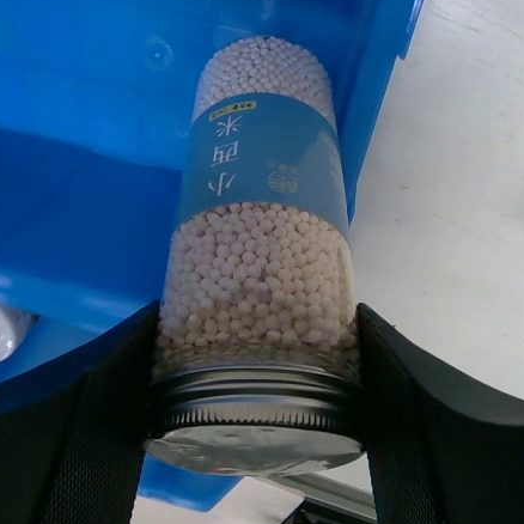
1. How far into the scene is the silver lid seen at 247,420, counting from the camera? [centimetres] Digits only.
10
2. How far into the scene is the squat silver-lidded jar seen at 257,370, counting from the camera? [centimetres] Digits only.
10
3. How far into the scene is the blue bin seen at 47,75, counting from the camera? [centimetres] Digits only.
25
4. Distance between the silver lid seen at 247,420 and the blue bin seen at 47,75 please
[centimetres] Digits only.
23
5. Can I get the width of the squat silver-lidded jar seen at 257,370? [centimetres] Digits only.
5
